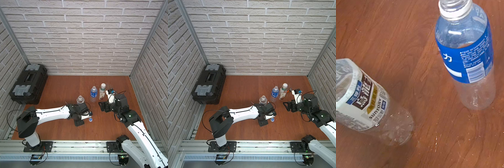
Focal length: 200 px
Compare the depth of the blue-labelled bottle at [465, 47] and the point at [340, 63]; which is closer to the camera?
The blue-labelled bottle at [465, 47].
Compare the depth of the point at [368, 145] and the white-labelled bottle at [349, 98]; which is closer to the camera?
The white-labelled bottle at [349, 98].
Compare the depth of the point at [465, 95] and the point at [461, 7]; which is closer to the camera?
The point at [461, 7].
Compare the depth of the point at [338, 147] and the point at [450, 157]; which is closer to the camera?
The point at [450, 157].
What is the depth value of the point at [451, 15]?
~188 mm.
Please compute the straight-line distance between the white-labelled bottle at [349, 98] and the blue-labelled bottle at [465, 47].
~129 mm.
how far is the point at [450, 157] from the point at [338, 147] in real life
~217 mm.
